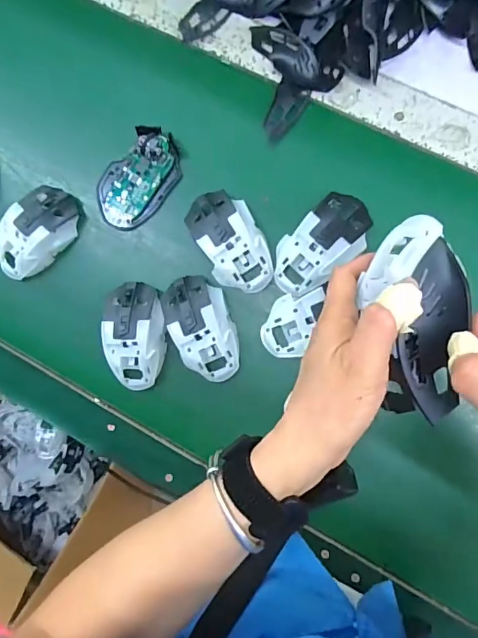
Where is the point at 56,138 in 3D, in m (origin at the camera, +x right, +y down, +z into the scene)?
(-0.213, -0.211, 0.537)

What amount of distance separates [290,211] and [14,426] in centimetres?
83.3

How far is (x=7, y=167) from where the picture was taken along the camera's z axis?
551mm

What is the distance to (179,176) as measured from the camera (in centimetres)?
51.1

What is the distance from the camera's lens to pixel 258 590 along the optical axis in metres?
0.361

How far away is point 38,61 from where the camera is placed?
538 millimetres

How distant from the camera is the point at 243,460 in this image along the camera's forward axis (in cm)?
26.6

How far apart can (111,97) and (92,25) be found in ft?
0.299

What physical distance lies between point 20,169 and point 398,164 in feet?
1.413

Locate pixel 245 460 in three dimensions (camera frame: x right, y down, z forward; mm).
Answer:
(4, 81, 265)

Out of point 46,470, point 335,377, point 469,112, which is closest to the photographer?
point 335,377

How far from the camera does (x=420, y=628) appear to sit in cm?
37.1

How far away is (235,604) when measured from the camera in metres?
0.350

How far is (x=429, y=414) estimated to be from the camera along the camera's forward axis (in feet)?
0.848

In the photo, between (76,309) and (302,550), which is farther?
(76,309)

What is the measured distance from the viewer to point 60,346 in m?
0.544

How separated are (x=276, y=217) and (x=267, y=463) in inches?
12.25

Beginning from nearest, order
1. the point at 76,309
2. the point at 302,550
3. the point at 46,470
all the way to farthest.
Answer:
the point at 302,550 < the point at 76,309 < the point at 46,470

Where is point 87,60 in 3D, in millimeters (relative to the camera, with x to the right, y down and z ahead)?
(-173, -295, 524)

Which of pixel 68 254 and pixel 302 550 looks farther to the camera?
pixel 68 254

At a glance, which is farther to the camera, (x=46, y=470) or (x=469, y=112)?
(x=46, y=470)

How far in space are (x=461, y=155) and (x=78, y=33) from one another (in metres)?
0.444

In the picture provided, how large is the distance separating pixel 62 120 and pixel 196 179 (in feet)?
0.581
